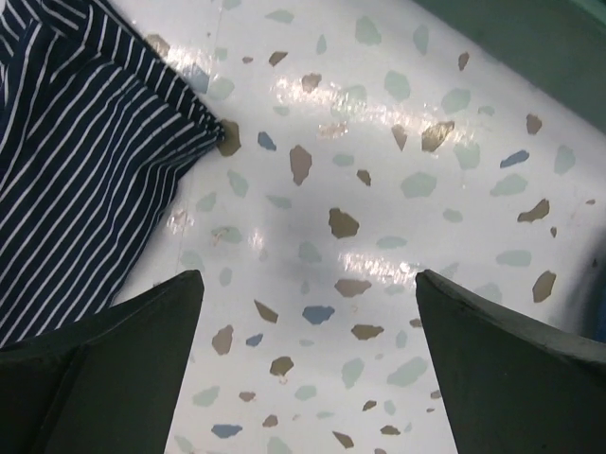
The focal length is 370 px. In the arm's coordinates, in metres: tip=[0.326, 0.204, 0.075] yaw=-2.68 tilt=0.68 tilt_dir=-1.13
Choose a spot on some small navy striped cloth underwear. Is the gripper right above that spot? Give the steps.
Small navy striped cloth underwear: pixel (104, 128)
Spot straight below the gripper: (306, 242)
Offset right in the image ≈ -0.102 m
Offset up in the image ≈ 0.063 m
Image right, in the arm's axes = (cos(yaw), sin(yaw)) = (cos(-2.68), sin(-2.68)) = (-0.895, -0.445)
Image up, in the arm's axes = (-sin(yaw), cos(yaw)) = (0.445, -0.895)
Move = offset right * image right + offset up * image up = -0.102 * (-0.895, -0.445) + 0.063 * (0.445, -0.895) = (0.119, -0.011) m
New position = tip + move = (0.326, 0.204) + (0.119, -0.011) = (0.445, 0.193) m
Length of the move = sqrt(0.119^2 + (-0.011)^2) = 0.120 m
Lined up (within 0.02 m)? 0.120 >= 0.02, so no
